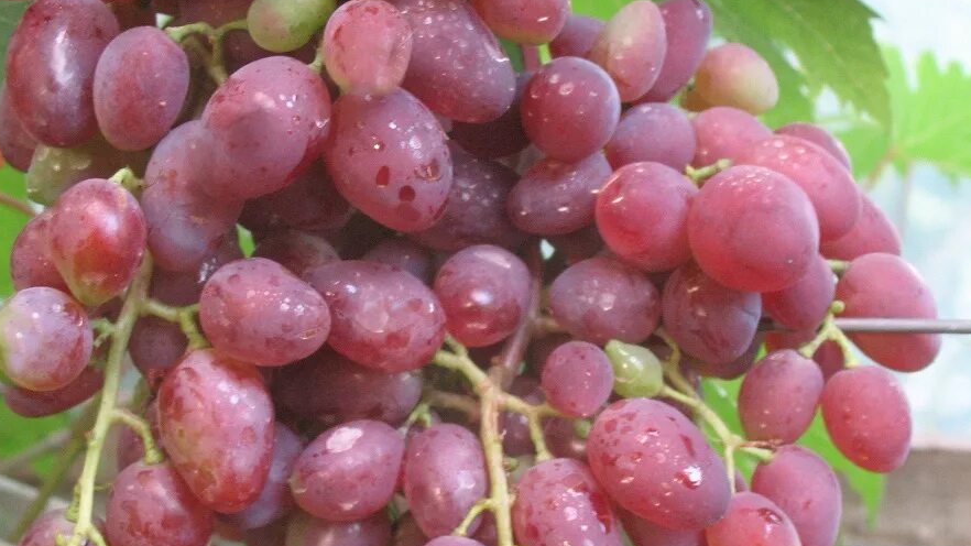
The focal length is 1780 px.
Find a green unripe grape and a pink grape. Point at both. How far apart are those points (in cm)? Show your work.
Green unripe grape: at (287, 18), depth ≈ 29.9 cm
Pink grape: at (57, 65), depth ≈ 30.5 cm
Offset in the image plane ≈ 4.1 cm
Depth offset = 30.5 - 29.9 = 0.6 cm
Straight-line distance = sqrt(offset in the image plane^2 + depth offset^2) = sqrt(4.1^2 + 0.6^2) = 4.1 cm
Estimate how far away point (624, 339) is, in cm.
32.5
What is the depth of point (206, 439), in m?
0.29
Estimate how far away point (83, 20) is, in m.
0.31
